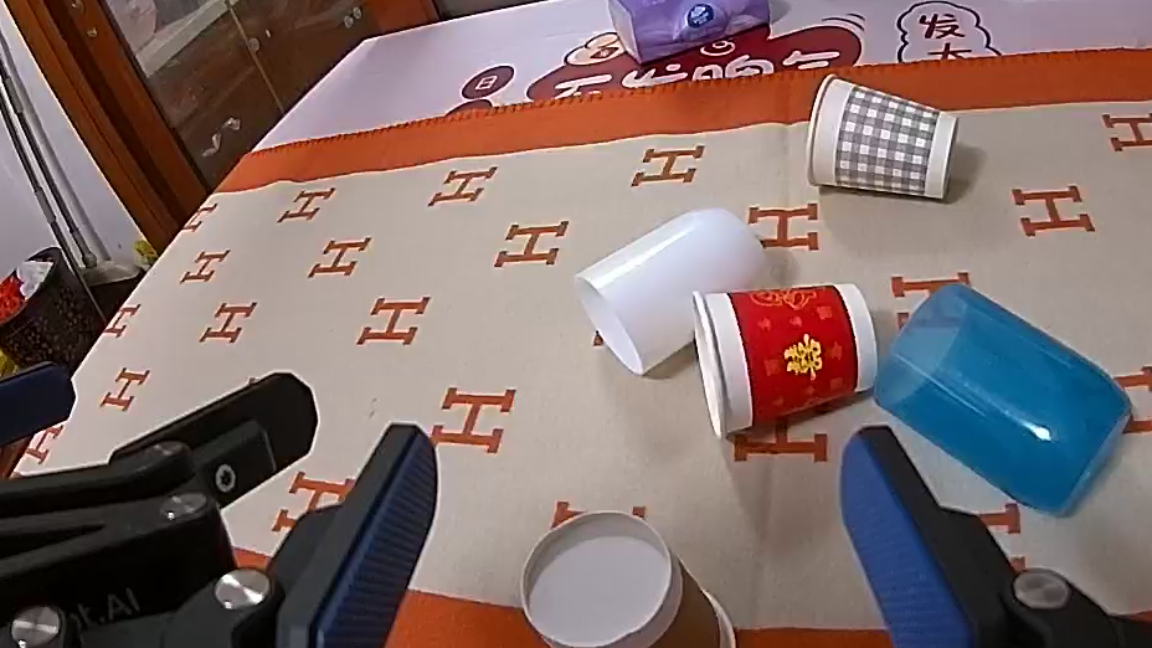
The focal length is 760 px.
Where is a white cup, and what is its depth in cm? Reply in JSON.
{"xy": [636, 293], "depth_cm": 38.1}
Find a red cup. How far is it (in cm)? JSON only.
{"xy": [774, 355], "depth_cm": 32.5}
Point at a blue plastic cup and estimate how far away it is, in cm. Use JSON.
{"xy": [1016, 405], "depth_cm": 27.5}
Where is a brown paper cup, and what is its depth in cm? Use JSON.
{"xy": [643, 646], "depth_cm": 22.0}
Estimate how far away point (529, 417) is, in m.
0.404
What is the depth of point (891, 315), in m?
0.391
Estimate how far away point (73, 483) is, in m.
0.094
